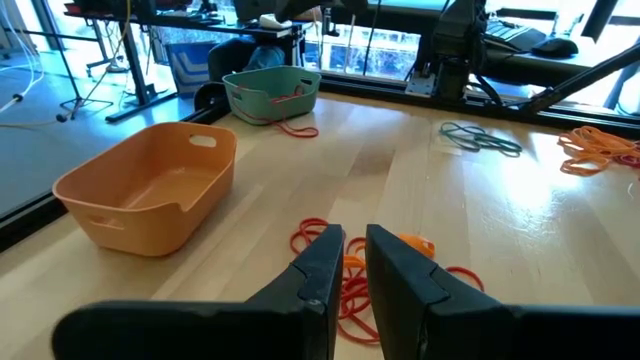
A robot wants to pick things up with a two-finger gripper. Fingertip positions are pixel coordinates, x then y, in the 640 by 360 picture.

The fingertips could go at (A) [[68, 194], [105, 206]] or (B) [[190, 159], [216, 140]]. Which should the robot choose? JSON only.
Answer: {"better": "B", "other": "off_balance"}

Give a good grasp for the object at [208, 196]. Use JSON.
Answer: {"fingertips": [[186, 202], [215, 231]]}

